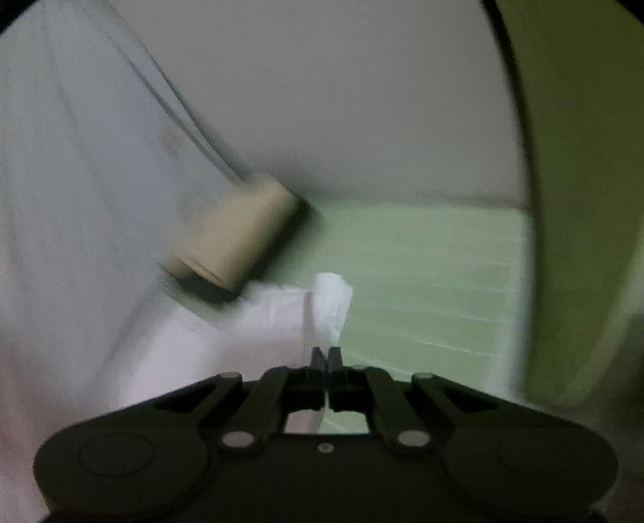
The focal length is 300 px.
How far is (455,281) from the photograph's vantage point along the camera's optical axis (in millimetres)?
277

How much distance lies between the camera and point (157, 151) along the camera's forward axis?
504 mm

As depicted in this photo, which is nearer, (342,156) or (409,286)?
(409,286)

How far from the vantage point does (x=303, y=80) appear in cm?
35.6

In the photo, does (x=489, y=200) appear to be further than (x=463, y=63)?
Yes

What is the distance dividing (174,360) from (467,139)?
51.6 centimetres

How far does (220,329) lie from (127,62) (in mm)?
568

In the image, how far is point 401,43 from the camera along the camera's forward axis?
0.819 feet

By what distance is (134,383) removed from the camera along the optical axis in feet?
1.388

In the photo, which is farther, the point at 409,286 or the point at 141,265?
the point at 141,265

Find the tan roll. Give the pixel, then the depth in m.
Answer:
[237, 233], 0.418 m

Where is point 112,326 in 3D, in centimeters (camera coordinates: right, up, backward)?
(-45.2, -10.3, -50.5)

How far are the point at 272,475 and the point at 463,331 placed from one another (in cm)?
23.8

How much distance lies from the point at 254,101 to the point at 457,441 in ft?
1.711

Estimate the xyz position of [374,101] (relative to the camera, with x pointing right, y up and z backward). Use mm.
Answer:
(62, 230, -341)

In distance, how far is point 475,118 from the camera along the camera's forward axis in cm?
29.0

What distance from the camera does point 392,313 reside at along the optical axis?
0.926ft

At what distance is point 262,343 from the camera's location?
337 mm
